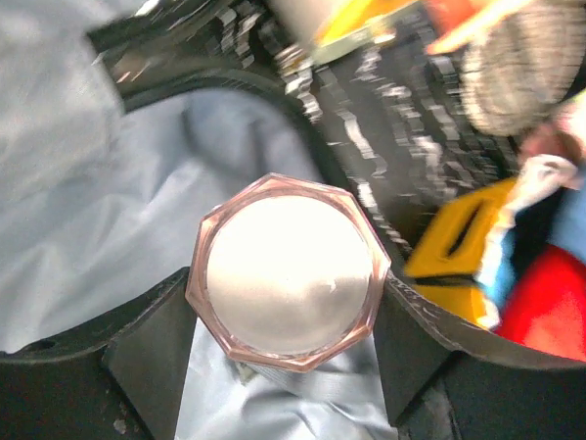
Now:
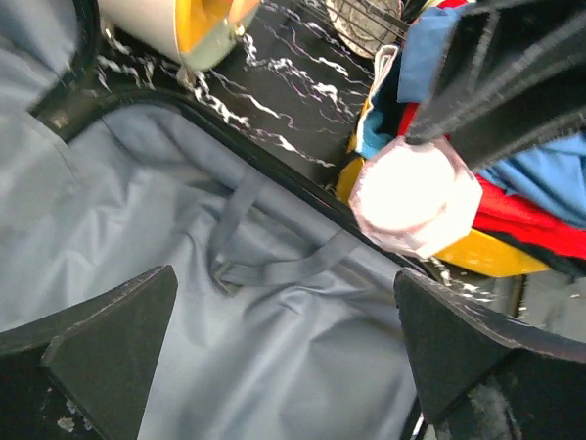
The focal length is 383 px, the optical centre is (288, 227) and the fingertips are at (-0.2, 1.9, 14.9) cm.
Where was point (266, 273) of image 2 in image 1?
[304, 380]
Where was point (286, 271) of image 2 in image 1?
[326, 383]
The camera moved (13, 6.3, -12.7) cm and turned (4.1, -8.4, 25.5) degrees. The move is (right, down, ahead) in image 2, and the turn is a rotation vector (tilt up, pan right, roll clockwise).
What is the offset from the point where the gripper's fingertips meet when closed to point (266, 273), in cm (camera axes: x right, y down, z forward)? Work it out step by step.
Same point in image 1: (304, 380)
Lens distortion: small
Corrected for the turn = (304, 380) rotated by (-4.1, 8.4, -25.5) degrees = (436, 381)
Shift in x = 436 − 266 = 170 px
Pixels from centre = 436 − 288 = 148 px
Depth = (focal length × move right − pixels from centre × move ahead) ÷ shift = (383 × 13 − 148 × (-12.7)) ÷ 170 = (4979 − (-1879.6)) ÷ 170 = 6858.6 ÷ 170 = 40.3 cm
Right of the camera = (x − centre x) × depth ÷ focal length = (266 − 288) × 40.3 ÷ 383 = -2.3 cm
Down from the camera = (y − centre y) × depth ÷ focal length = (273 − 227) × 40.3 ÷ 383 = 4.8 cm
From the fingertips = (right, down, depth) − fingertips = (-2.3, 4.8, 40.3) − (-0.2, 1.9, 14.9) = (-2.1, 2.9, 25.4) cm
If I closed now, would that point be between the fingertips? no
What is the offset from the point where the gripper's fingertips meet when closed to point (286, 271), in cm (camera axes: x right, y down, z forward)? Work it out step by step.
Same point in image 1: (326, 383)
Lens distortion: small
Corrected for the turn = (326, 383) rotated by (-4.1, 8.4, -25.5) degrees = (459, 375)
Shift in x = 459 − 286 = 173 px
Pixels from centre = 459 − 288 = 171 px
Depth = (focal length × move right − pixels from centre × move ahead) ÷ shift = (383 × 13 − 171 × (-12.7)) ÷ 173 = (4979 − (-2171.7)) ÷ 173 = 7150.7 ÷ 173 = 41.3 cm
Right of the camera = (x − centre x) × depth ÷ focal length = (286 − 288) × 41.3 ÷ 383 = -0.2 cm
Down from the camera = (y − centre y) × depth ÷ focal length = (271 − 227) × 41.3 ÷ 383 = 4.7 cm
From the fingertips = (right, down, depth) − fingertips = (-0.2, 4.7, 41.3) − (-0.2, 1.9, 14.9) = (0.0, 2.8, 26.4) cm
If I closed now, would that point be between the fingertips? no
